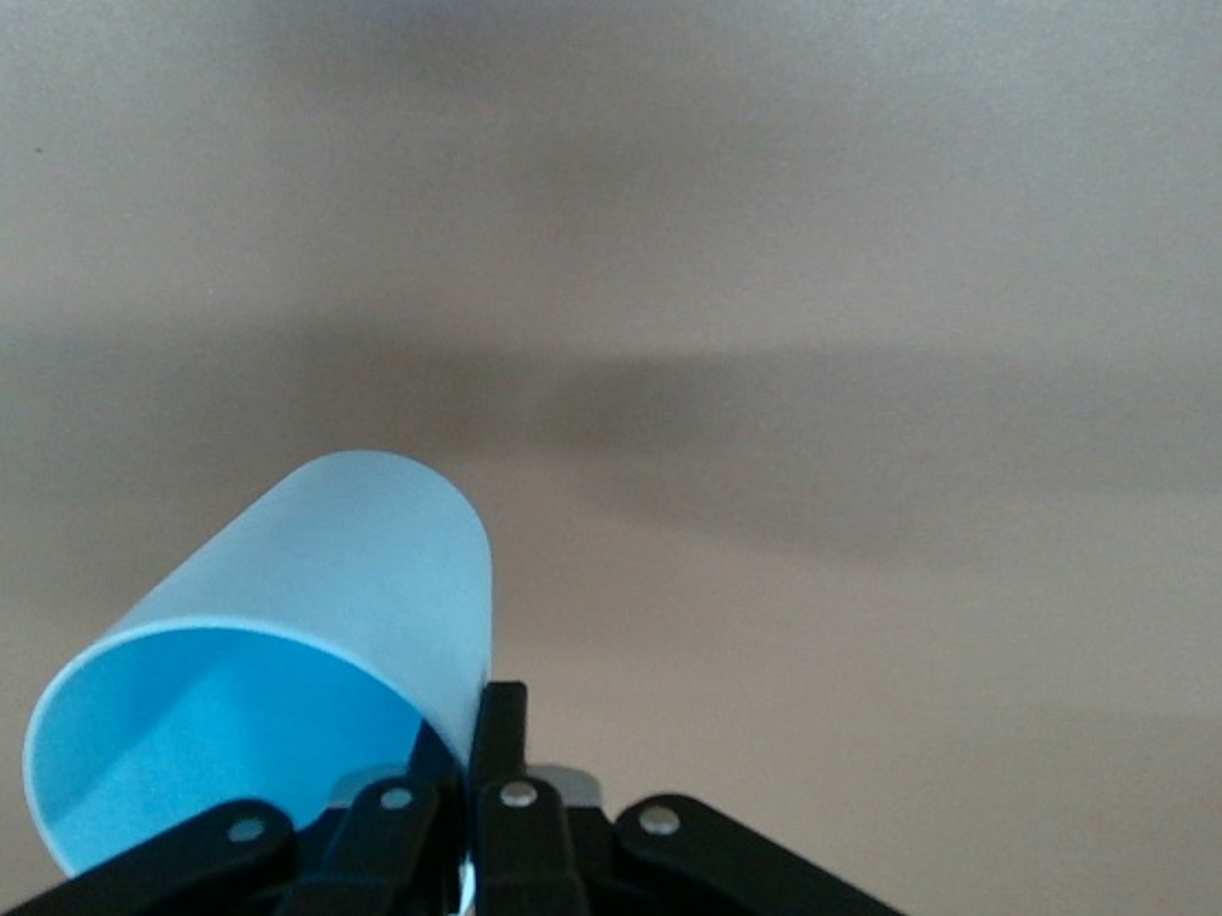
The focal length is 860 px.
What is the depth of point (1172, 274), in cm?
22.2
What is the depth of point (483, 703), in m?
0.149
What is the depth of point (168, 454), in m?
0.307
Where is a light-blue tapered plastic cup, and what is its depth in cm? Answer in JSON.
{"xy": [282, 670], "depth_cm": 20.6}
